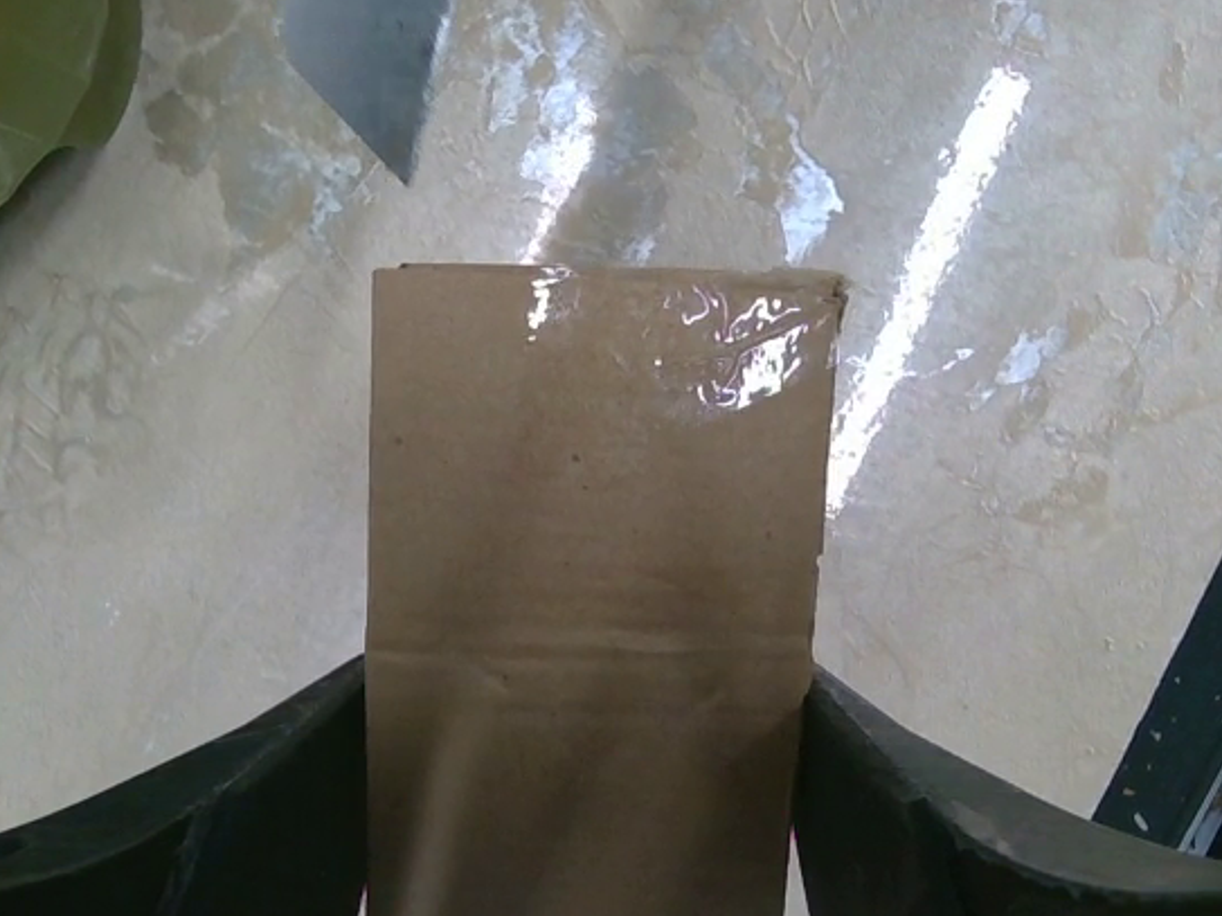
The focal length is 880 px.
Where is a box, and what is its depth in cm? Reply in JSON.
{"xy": [597, 615], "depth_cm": 11.9}
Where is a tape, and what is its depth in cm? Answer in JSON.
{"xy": [721, 354], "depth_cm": 11.5}
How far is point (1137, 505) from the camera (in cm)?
23.3
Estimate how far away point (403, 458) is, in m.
0.115
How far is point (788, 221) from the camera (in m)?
0.221
